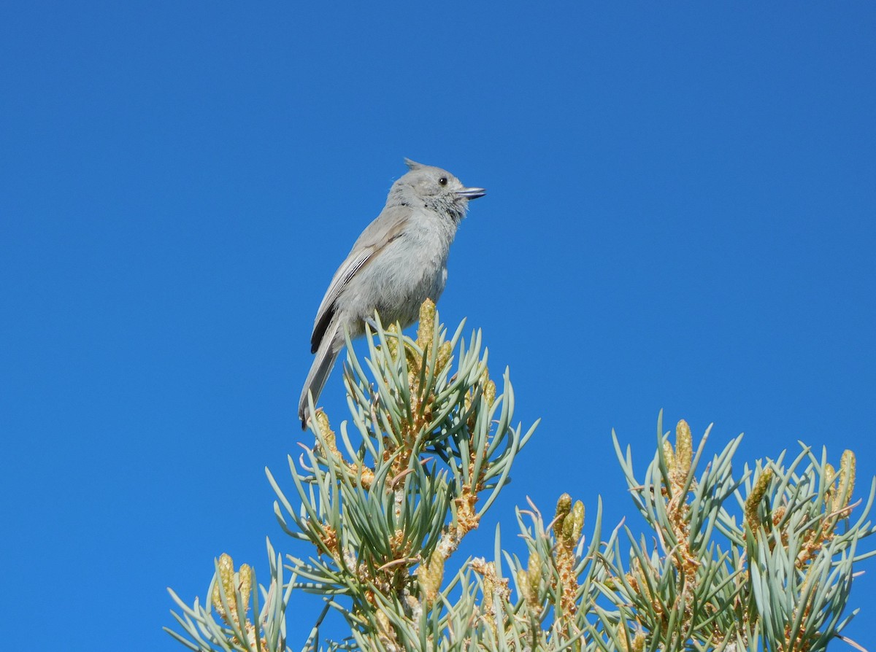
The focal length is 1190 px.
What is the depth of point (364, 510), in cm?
29.7
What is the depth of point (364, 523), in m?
0.30
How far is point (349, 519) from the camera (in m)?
0.30
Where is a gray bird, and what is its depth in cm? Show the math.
Position in the image: (390, 266)
Edge pixels: (298, 413), (452, 176)
Apparent span = √((452 - 298)² + (413 - 176)²) = 283 px
Real span ≈ 12.9 cm
Distance = focal length · real span / apparent span = 1190 · 12.9 / 283 = 54.2 cm
